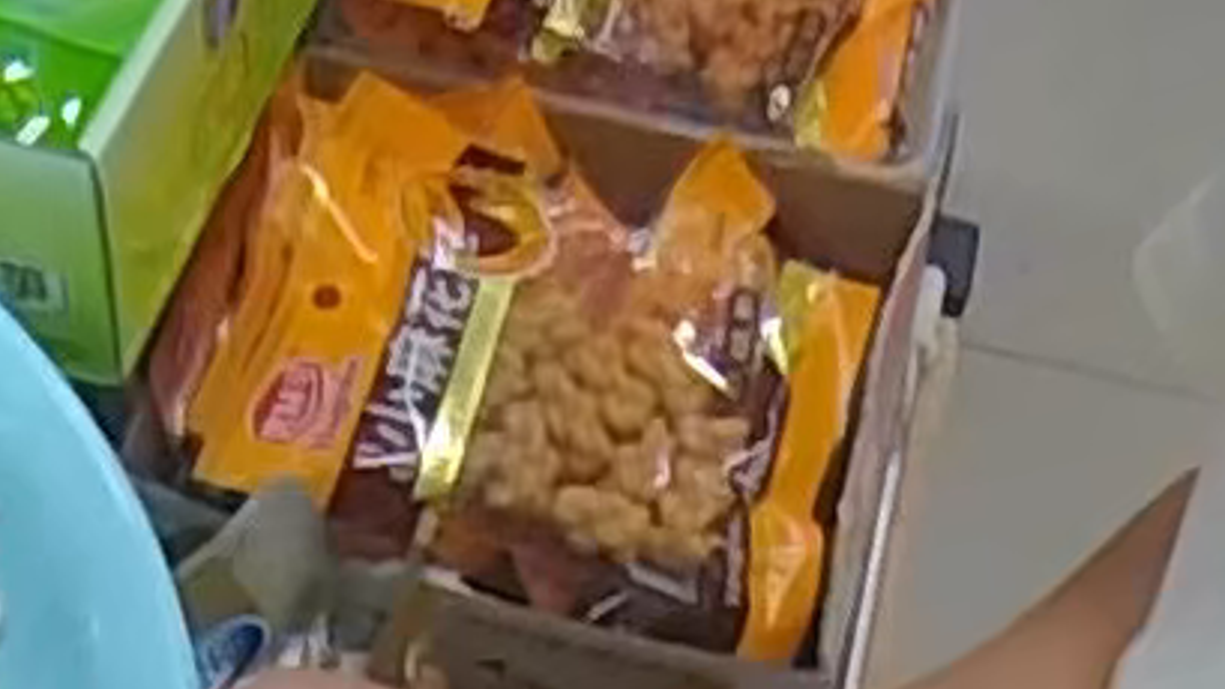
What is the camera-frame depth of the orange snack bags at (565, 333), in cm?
55.5
